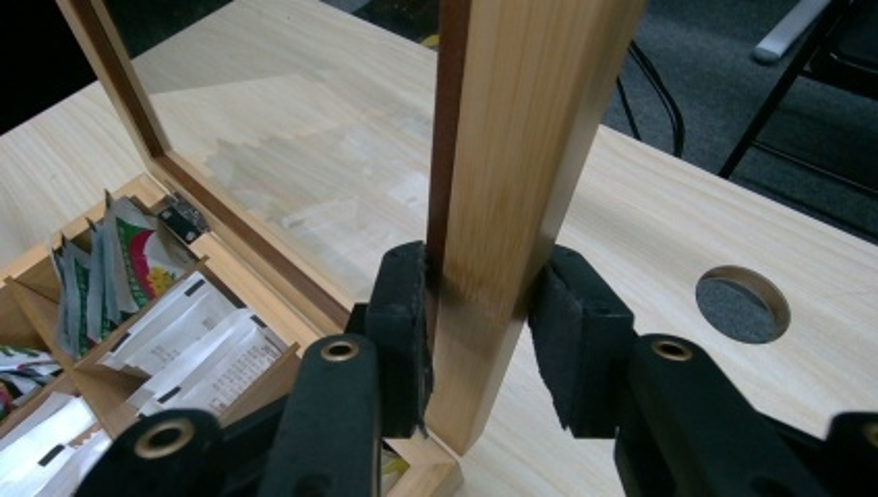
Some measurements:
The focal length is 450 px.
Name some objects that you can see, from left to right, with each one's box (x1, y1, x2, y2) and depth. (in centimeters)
white tea packet: [0, 398, 95, 485], 18.9 cm
white tea packet: [39, 431, 112, 497], 17.7 cm
green tea packet: [48, 236, 77, 356], 19.3 cm
green tea packet: [62, 238, 95, 358], 22.3 cm
green tea packet: [87, 220, 114, 344], 19.7 cm
green tea packet: [99, 191, 122, 327], 20.0 cm
green tea packet: [104, 197, 195, 325], 23.0 cm

